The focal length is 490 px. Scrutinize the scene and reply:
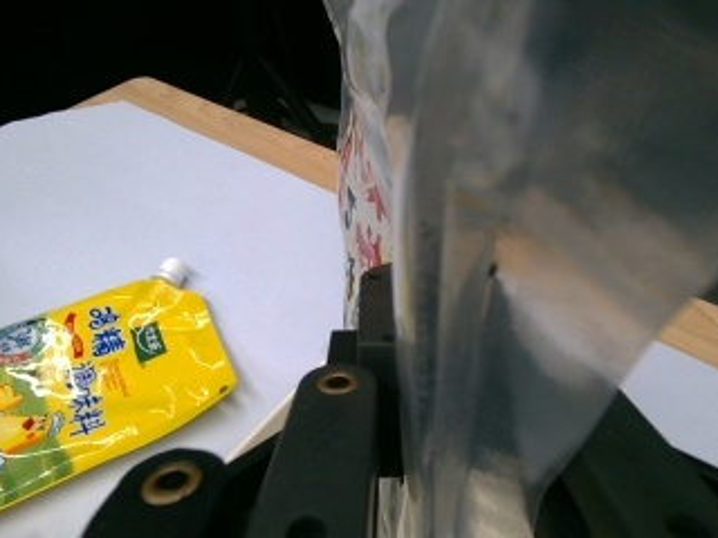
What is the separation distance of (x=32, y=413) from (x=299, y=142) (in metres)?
0.36

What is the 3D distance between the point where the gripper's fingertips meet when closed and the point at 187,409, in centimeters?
24.6

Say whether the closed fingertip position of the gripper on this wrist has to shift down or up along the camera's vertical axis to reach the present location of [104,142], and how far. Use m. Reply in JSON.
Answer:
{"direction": "up", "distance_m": 0.148}

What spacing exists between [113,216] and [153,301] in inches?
5.66

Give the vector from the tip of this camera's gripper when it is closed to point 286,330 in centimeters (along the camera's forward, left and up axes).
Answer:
(24.9, 6.7, -3.9)

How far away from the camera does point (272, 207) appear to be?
1.507 feet

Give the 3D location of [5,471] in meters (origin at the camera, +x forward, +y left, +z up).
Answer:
(0.286, 0.200, -0.116)

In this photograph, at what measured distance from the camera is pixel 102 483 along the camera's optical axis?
0.965 ft

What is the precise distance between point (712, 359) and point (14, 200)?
2.052ft

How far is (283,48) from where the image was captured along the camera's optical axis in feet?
5.10

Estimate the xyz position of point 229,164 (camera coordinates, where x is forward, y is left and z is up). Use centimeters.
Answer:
(51.1, 13.2, 10.8)

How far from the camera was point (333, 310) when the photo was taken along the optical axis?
370 mm

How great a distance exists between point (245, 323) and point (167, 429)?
9.2cm

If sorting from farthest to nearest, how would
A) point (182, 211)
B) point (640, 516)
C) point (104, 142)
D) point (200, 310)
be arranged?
point (104, 142) → point (182, 211) → point (200, 310) → point (640, 516)

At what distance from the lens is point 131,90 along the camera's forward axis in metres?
0.66

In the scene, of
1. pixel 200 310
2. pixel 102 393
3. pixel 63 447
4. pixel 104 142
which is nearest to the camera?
pixel 63 447

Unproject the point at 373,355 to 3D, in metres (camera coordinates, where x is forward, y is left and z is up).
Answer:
(0.084, -0.003, -0.015)

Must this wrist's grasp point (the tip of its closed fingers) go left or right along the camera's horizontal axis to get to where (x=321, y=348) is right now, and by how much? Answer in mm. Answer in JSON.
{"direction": "left", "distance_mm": 40}

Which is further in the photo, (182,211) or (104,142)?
(104,142)

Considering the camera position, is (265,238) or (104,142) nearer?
(265,238)

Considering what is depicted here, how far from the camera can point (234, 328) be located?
36.6 cm

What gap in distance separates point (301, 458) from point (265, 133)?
549 millimetres

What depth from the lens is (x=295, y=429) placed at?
2.49 inches

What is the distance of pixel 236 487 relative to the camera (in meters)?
0.06

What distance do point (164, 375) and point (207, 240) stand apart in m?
0.14

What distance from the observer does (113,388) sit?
1.068 ft

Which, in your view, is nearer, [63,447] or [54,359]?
[63,447]
